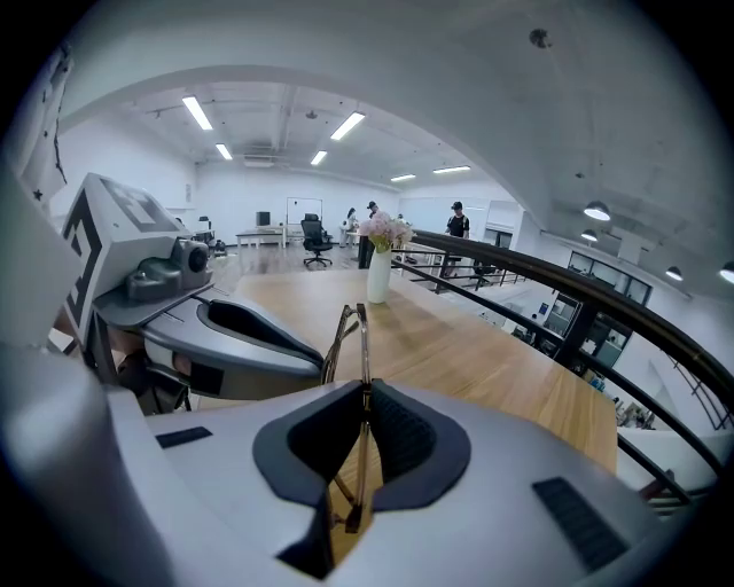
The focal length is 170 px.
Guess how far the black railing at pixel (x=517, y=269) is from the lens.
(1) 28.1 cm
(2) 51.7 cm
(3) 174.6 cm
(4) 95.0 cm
2
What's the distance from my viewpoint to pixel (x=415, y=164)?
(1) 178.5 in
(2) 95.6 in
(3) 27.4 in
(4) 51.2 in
1
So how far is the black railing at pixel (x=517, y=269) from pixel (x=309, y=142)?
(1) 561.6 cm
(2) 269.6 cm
1
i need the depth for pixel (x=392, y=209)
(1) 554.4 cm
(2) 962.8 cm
1
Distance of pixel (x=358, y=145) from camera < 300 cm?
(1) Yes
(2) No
2
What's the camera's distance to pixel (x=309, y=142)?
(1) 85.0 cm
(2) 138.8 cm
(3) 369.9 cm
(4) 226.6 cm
3
